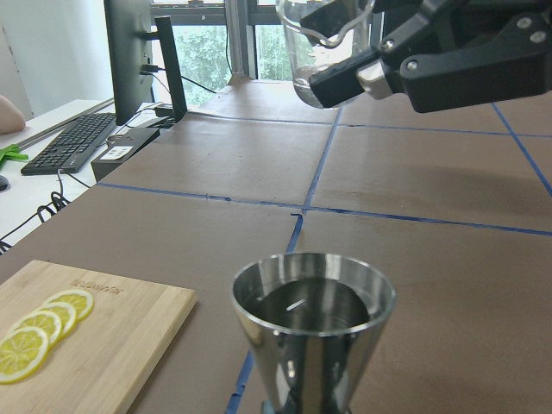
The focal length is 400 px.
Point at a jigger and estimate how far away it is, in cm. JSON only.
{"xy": [313, 310], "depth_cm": 14.4}
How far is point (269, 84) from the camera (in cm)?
133.0
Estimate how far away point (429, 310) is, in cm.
45.8
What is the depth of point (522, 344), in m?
0.41
